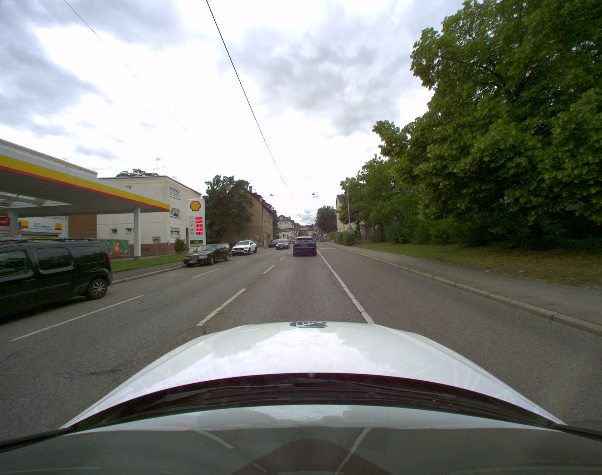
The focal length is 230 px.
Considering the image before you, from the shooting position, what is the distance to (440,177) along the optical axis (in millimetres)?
8657

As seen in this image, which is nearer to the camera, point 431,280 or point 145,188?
point 431,280

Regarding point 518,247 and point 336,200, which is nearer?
point 518,247

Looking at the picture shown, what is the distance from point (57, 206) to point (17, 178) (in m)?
7.56

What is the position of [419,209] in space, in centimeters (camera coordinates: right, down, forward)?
(670, -153, 1326)

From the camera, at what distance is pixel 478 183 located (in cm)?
803

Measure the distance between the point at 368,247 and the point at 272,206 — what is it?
177 feet

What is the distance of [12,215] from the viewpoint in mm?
17055

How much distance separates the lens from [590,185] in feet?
18.3

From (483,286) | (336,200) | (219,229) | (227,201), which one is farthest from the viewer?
(336,200)

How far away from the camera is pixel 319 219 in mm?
77722

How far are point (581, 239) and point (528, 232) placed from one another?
6.60 ft

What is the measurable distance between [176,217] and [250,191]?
1101 inches

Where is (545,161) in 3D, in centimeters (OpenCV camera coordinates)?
(669, -204, 626)

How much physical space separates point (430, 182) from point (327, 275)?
225 inches

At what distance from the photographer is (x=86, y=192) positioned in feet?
46.0

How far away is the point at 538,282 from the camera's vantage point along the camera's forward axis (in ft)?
19.3

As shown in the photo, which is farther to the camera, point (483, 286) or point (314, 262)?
point (314, 262)

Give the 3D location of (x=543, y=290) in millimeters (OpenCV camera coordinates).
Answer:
(5470, 1219, 5165)

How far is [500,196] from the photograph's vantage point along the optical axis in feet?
29.5

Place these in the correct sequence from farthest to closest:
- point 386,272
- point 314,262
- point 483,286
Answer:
point 314,262 > point 386,272 > point 483,286

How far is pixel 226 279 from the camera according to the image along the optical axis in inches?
349

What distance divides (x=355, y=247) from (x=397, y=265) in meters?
17.4
